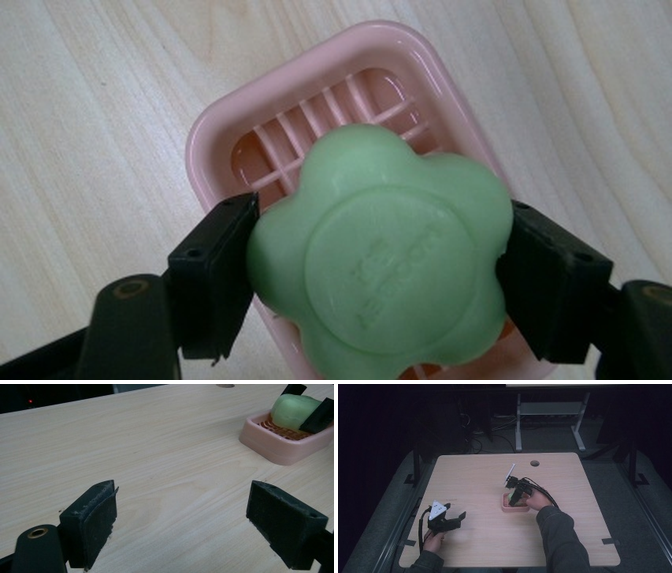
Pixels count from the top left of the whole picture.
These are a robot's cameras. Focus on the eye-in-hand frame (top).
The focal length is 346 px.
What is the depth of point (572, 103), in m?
0.133
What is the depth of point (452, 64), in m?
0.134
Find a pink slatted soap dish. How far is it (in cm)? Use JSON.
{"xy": [317, 102], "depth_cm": 11.8}
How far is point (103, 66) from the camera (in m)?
0.138
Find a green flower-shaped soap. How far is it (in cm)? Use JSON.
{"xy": [379, 256], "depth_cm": 7.1}
